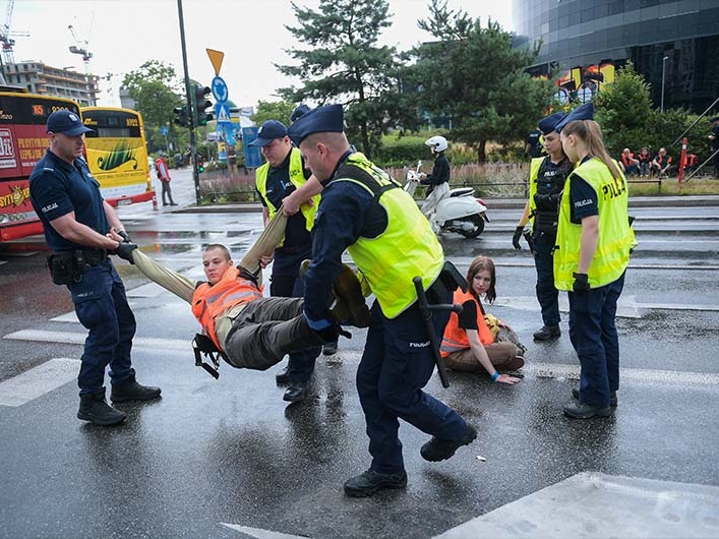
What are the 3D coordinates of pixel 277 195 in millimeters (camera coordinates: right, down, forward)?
(-678, -607, 5029)

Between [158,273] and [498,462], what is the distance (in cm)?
282

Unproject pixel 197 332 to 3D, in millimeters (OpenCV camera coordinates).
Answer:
(-1761, 681, 6662)

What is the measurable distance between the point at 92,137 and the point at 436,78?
569 inches

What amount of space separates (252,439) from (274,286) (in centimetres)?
139

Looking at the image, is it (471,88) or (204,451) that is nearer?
(204,451)

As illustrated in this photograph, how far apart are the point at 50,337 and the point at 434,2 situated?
23.6 metres

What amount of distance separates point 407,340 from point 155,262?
2478 millimetres

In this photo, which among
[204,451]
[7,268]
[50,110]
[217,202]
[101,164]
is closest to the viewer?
[204,451]

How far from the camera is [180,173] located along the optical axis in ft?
161

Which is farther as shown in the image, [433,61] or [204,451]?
[433,61]

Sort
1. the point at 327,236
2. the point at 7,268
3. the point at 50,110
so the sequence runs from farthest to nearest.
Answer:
the point at 50,110, the point at 7,268, the point at 327,236

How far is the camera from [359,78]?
2769 centimetres

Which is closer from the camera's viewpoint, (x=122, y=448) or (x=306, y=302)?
(x=306, y=302)

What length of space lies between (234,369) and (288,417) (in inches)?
45.6

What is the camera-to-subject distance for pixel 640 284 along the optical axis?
763 cm

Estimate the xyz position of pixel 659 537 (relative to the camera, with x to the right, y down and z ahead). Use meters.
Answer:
(1.37, 1.23, 2.78)

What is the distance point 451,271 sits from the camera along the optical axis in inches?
124

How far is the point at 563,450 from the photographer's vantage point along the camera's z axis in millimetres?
3686

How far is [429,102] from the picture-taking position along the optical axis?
2649 cm

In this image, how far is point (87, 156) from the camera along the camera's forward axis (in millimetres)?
17559

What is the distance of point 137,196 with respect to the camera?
19.4 meters

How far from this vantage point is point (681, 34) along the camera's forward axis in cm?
4470
